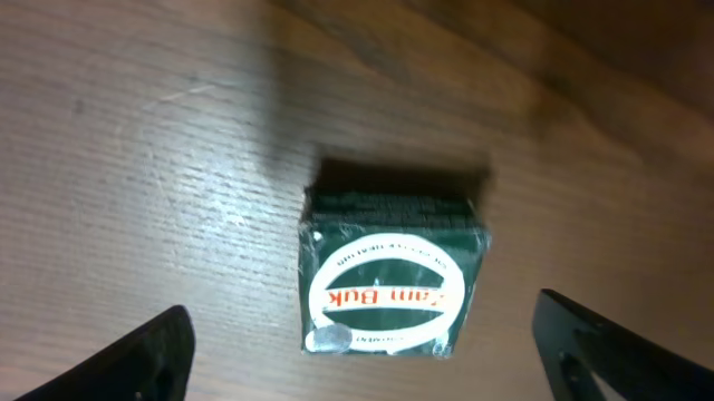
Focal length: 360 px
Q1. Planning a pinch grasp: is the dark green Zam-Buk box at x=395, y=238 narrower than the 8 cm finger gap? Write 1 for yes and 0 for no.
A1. 1

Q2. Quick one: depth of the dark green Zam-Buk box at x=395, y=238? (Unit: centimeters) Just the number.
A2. 11.5

